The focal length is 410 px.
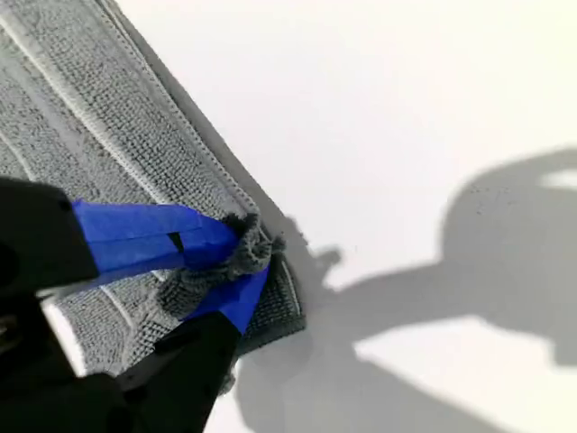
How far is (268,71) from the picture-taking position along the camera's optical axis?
138 millimetres

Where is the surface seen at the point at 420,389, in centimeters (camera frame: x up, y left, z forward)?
(-6.1, -4.5, 14.4)

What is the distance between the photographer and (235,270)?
0.421ft

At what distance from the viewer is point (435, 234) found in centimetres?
13.1

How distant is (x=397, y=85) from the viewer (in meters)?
0.12

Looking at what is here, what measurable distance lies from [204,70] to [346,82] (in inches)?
2.10

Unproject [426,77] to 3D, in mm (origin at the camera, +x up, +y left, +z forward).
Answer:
(40, -39, 119)

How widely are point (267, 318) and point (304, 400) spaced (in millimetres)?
42

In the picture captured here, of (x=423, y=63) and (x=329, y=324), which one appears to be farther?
(x=329, y=324)

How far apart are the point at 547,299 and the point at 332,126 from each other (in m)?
0.08

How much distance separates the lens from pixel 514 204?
4.70 inches

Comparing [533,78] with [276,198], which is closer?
[533,78]

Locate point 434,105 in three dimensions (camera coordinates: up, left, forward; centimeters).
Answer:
(3.3, -4.2, 12.1)

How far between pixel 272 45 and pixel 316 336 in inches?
4.19

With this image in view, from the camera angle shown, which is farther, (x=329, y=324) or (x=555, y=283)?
(x=329, y=324)

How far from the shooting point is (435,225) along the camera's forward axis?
0.13 m

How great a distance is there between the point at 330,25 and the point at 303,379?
131 millimetres

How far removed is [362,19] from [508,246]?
81 mm

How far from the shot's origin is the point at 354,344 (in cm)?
15.2

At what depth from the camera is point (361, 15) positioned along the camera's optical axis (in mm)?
122

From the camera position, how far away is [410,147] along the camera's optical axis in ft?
0.42
